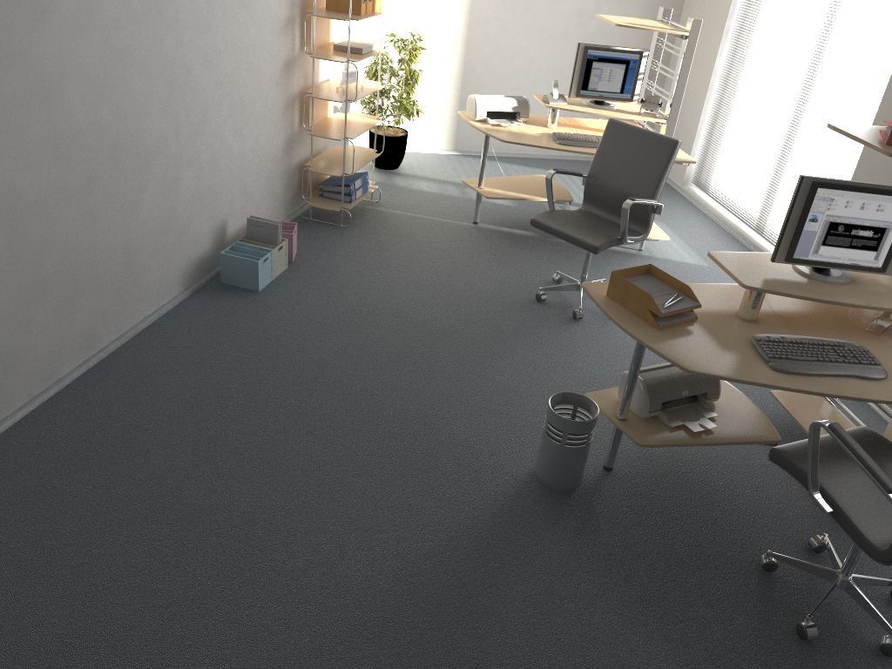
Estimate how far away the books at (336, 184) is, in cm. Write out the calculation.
Endpoints: (319, 187), (368, 180)
True size ~ 35.8 cm
Size in the image = sqrt((368 - 319)**2 + (187 - 180)**2) = 49 px
Focal length ~ 770 px
Distance from the camera = focal length * true size / size in the image = 770 * 35.8 / 49 = 562.6 cm
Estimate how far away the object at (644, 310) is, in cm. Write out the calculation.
Endpoints: (606, 295), (695, 319)
True size ~ 38.3 cm
Size in the image = sqrt((695 - 606)**2 + (319 - 295)**2) = 92 px
Distance from the camera = focal length * true size / size in the image = 770 * 38.3 / 92 = 320.6 cm
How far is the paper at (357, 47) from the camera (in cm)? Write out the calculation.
Endpoints: (333, 44), (375, 48)
True size ~ 28.6 cm
Size in the image = sqrt((375 - 333)**2 + (48 - 44)**2) = 42 px
Distance from the camera = focal length * true size / size in the image = 770 * 28.6 / 42 = 524.3 cm
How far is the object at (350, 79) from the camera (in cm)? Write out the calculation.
Endpoints: (350, 64), (356, 94)
True size ~ 20.8 cm
Size in the image = sqrt((356 - 350)**2 + (94 - 64)**2) = 31 px
Distance from the camera = focal length * true size / size in the image = 770 * 20.8 / 31 = 516.6 cm
